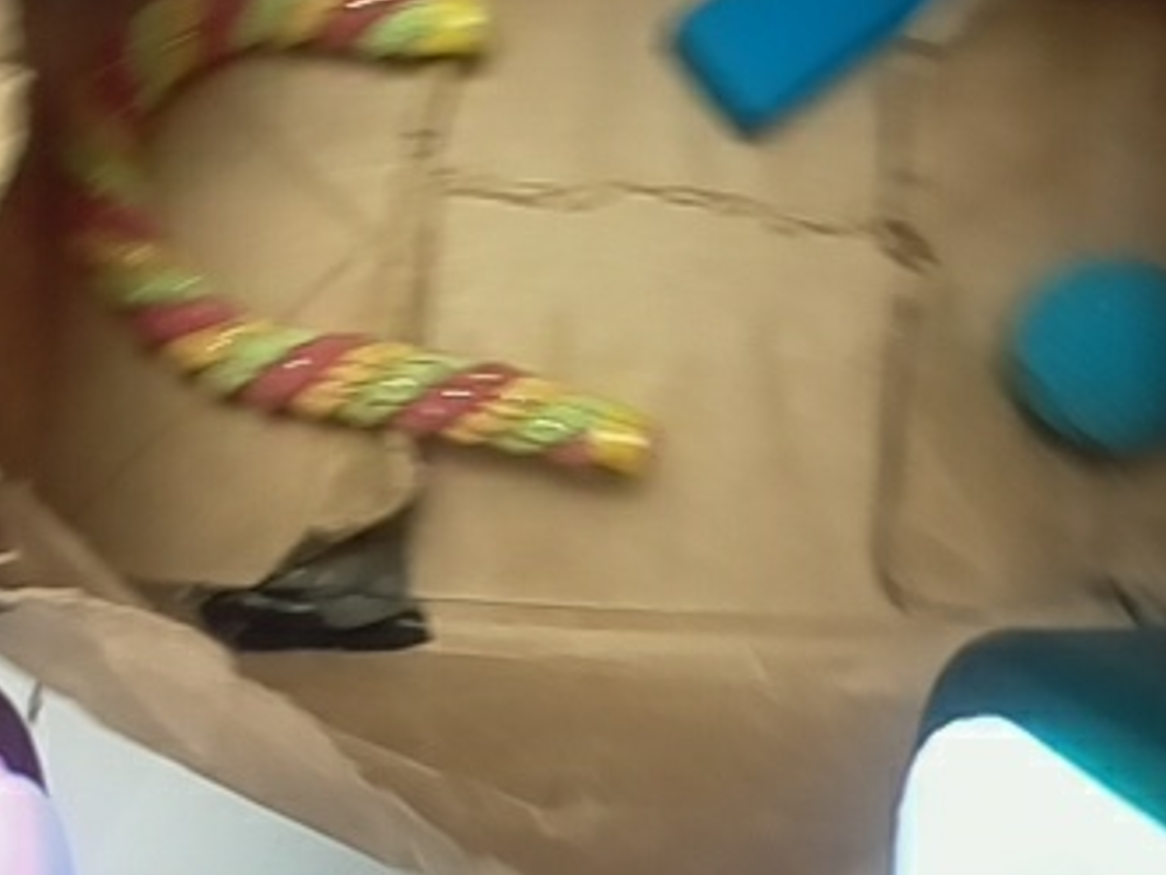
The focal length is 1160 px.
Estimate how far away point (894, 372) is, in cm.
24.7
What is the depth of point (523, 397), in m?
0.22
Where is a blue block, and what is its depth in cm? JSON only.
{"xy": [814, 5], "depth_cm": 24.5}
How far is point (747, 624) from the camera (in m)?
0.24
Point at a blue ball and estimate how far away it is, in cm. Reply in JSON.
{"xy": [1118, 358], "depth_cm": 22.5}
